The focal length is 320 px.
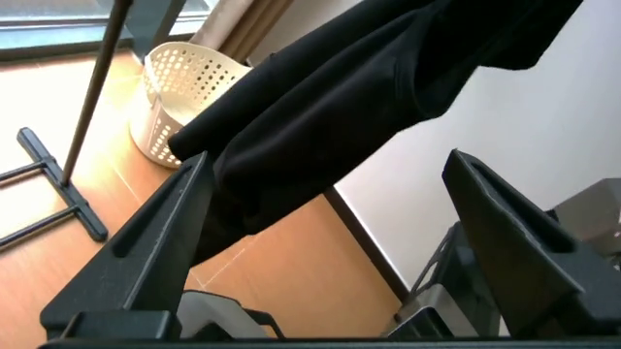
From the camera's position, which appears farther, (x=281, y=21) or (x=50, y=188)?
(x=281, y=21)

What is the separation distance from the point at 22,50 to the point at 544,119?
1.772 metres

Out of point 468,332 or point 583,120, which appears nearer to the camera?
point 468,332

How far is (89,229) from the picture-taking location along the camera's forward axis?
0.924 meters

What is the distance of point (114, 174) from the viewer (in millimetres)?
1050

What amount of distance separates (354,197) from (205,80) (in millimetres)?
906

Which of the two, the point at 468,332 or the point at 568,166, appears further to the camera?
the point at 568,166

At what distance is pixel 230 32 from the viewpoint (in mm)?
1229

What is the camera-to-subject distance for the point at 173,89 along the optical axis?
4.045 ft

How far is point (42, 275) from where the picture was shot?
824mm

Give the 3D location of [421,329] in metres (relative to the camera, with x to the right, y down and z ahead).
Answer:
(0.159, 0.215, 0.434)

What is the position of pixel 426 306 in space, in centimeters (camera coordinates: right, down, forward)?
(16.7, 18.5, 43.8)

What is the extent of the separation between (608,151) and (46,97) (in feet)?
6.205

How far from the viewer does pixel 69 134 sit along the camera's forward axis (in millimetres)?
1015

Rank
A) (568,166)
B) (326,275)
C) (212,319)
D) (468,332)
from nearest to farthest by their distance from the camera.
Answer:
(468,332), (212,319), (568,166), (326,275)

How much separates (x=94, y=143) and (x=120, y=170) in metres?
0.122

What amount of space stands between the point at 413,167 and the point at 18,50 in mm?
1502

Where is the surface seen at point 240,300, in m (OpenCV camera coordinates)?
(-0.252, 0.468, 1.169)

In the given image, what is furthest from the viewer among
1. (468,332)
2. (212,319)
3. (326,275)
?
(326,275)

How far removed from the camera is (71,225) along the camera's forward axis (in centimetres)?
91.3

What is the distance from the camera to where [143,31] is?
1.212 meters

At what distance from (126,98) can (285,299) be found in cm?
101.9

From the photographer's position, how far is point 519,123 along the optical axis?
3.740 feet
